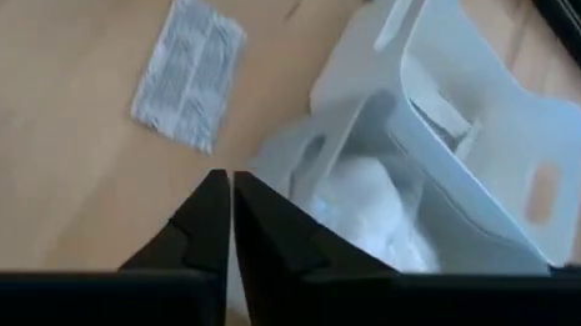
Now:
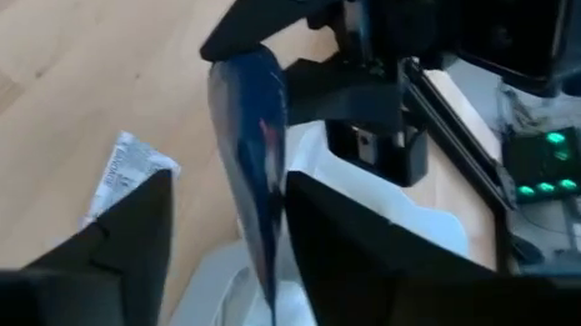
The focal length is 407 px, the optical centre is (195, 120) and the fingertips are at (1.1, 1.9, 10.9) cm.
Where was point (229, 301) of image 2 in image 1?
[297, 175]
